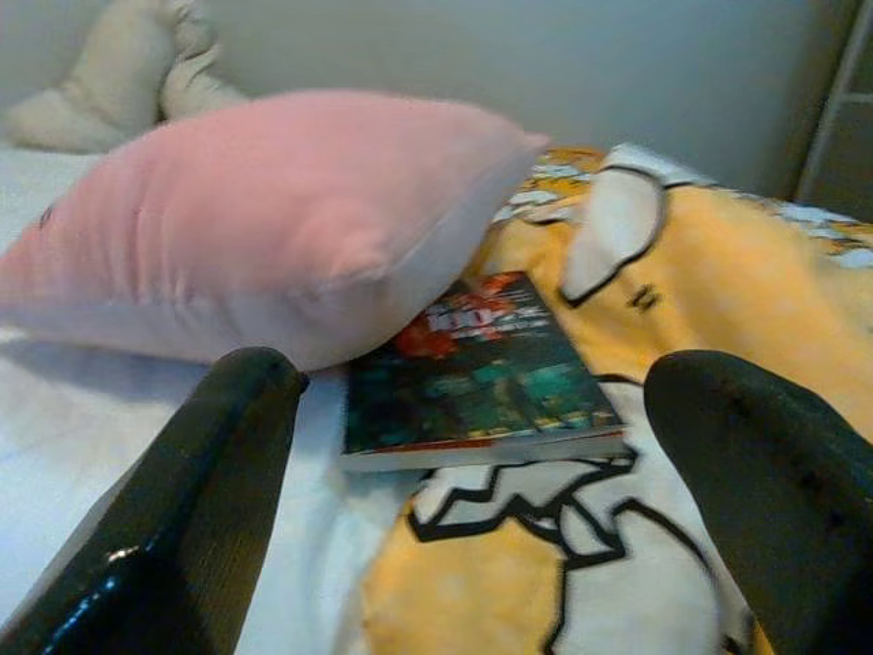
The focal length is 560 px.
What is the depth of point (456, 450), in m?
0.26
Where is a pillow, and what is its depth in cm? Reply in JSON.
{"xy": [295, 224], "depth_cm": 23.0}
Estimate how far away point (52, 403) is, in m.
0.30
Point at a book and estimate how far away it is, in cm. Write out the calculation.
Position in the image: (483, 382)
Endpoints: (349, 379), (583, 362)
Apparent size = sqrt((583 - 349)^2 + (379 - 362)^2) = 235 px
Actual size: about 13.4 cm
Distance from the camera = focal length * actual size / apparent size = 560 * 13.4 / 235 = 31.9 cm
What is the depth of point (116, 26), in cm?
102.9
